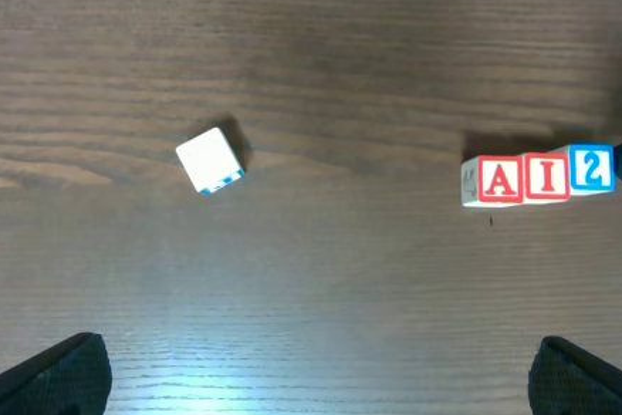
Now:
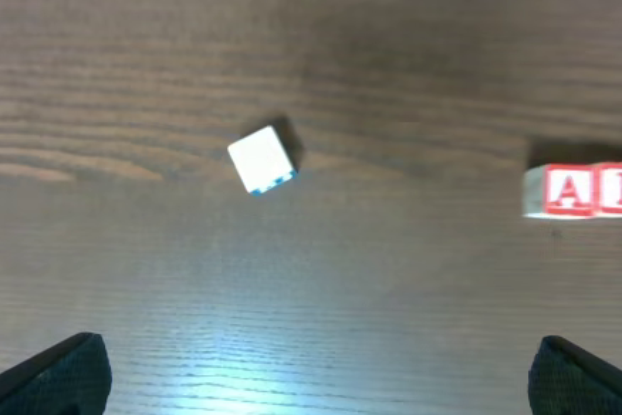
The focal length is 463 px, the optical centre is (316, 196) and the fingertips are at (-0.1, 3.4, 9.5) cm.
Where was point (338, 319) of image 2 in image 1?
[290, 312]
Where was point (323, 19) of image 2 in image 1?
[267, 23]
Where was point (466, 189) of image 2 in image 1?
[407, 182]
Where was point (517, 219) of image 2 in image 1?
[455, 208]
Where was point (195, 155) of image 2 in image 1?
[143, 158]
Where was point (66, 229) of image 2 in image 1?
[10, 237]
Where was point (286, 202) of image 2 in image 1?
[235, 201]
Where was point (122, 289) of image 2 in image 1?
[73, 294]
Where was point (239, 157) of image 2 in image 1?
[187, 158]
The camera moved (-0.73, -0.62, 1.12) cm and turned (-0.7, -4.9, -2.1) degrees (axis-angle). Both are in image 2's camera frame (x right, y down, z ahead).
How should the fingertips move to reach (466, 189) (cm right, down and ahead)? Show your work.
In image 1: (407, 182)
Lens distortion: small
Without the rotation = (407, 182) rotated by (0.7, 4.9, 2.1) degrees = (450, 180)
Shift in x = 450 - 466 = -16 px
Pixels from centre = 450 - 316 = 134 px
Depth = (focal length * move right - pixels from centre * move ahead) / shift = (463 * (-0.73) - 134 * 1.12) / (-16) = (-337.99 - 150.08) / (-16) = -488.07 / (-16) = 30.5 cm
Right of the camera = (x - centre x) * depth / focal length = (466 - 316) * 30.5 / 463 = 9.9 cm
Down from the camera = (y - centre y) * depth / focal length = (189 - 196) * 30.5 / 463 = -0.5 cm
From the fingertips = (right, down, depth) - fingertips = (9.9, -0.5, 30.5) - (-0.1, 3.4, 9.5) = (10.0, -3.9, 21.0) cm
Between the fingers? no
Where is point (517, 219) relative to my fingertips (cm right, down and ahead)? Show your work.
In image 1: (455, 208)
Lens distortion: small
Without the rotation = (455, 208) rotated by (0.7, 4.9, 2.1) degrees = (499, 209)
Shift in x = 499 - 517 = -18 px
Pixels from centre = 499 - 316 = 183 px
Depth = (focal length * move right - pixels from centre * move ahead) / shift = (463 * (-0.73) - 183 * 1.12) / (-18) = (-337.99 - 204.96) / (-18) = -542.95 / (-18) = 30.2 cm
Right of the camera = (x - centre x) * depth / focal length = (517 - 316) * 30.2 / 463 = 13.1 cm
Down from the camera = (y - centre y) * depth / focal length = (219 - 196) * 30.2 / 463 = 1.5 cm
From the fingertips = (right, down, depth) - fingertips = (13.1, 1.5, 30.2) - (-0.1, 3.4, 9.5) = (13.2, -1.9, 20.7) cm
Between the fingers? no
